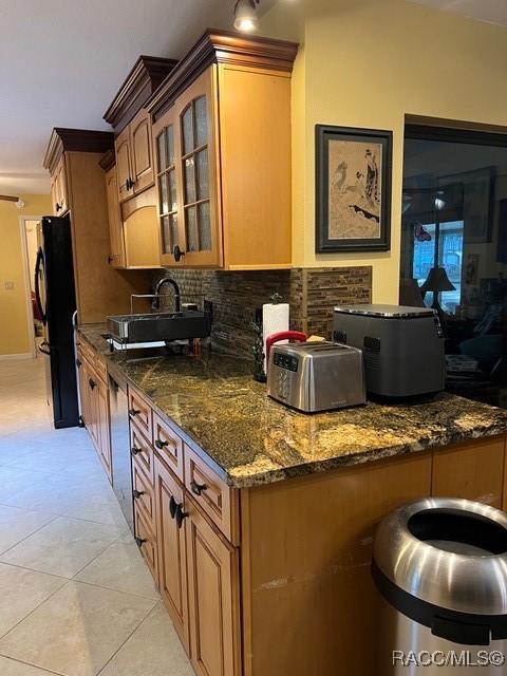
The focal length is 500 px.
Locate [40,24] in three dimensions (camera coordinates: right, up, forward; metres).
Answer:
(-0.91, 1.34, 2.15)

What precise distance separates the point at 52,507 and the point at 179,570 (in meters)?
1.54

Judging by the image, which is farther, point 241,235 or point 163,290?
point 163,290

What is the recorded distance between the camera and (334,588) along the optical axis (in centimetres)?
133

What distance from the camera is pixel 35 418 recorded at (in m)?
4.58

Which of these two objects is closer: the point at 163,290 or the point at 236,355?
the point at 236,355

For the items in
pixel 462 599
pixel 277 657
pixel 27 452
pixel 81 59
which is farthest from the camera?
pixel 27 452

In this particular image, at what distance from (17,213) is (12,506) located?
539 centimetres

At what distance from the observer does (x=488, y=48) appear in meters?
2.16

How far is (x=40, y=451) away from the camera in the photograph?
3.76 meters

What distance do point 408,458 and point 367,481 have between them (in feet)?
0.46

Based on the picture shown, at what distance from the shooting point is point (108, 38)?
230 cm

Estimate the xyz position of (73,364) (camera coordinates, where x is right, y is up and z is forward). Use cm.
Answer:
(-153, -23, 425)

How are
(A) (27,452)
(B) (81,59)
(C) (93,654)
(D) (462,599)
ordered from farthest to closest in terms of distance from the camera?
(A) (27,452) → (B) (81,59) → (C) (93,654) → (D) (462,599)

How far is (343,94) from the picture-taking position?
6.51ft

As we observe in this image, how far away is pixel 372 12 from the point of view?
6.45ft

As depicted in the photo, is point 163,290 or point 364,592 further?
point 163,290

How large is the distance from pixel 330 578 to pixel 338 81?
1762mm

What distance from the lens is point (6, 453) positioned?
373cm

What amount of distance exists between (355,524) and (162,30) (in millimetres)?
2169

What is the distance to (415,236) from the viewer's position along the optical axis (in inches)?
93.7

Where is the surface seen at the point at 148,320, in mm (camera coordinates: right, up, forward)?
(-542, 90, 2586)

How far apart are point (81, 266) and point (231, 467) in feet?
10.9
